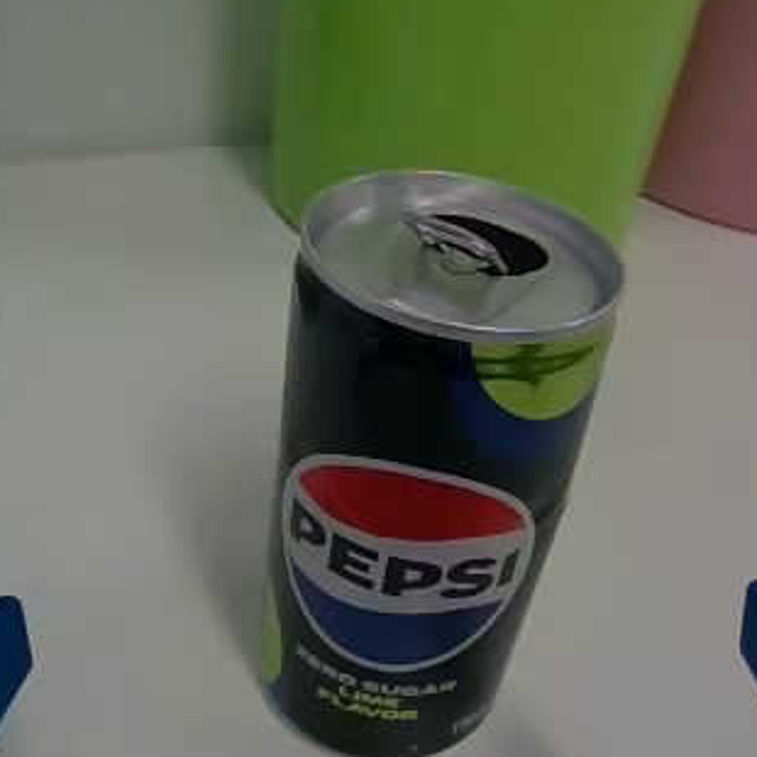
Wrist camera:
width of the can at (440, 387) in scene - 5 cm
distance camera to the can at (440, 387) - 14 cm
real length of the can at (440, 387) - 11 cm
